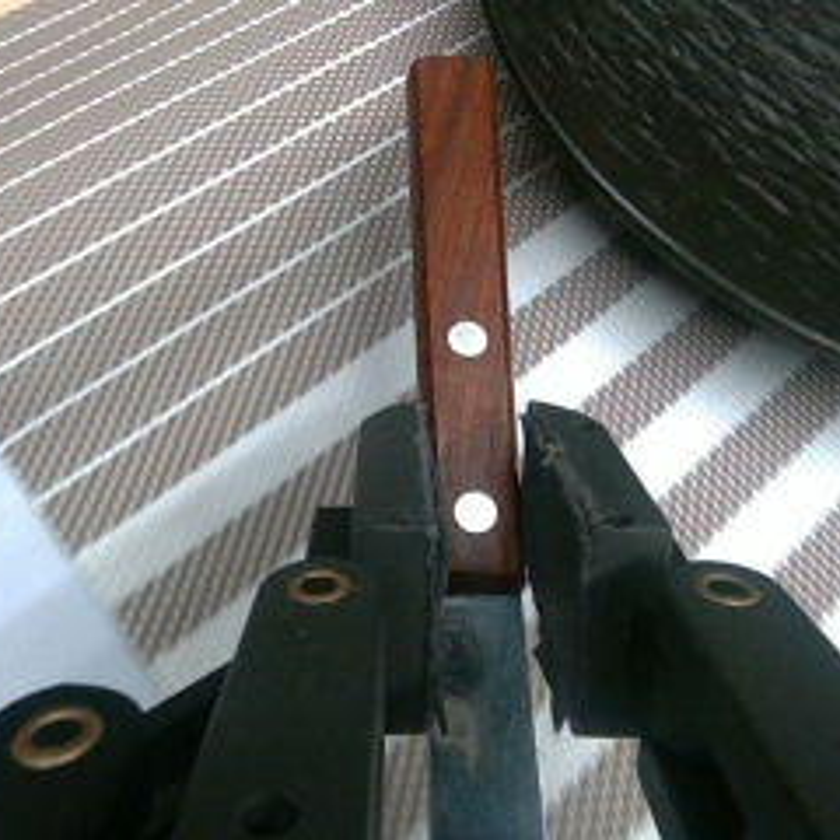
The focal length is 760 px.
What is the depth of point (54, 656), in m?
0.121
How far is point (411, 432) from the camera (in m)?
0.094
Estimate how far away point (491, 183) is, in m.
0.101
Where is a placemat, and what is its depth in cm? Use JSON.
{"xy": [117, 173], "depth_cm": 15.8}
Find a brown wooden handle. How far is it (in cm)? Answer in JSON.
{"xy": [453, 85], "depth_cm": 10.8}
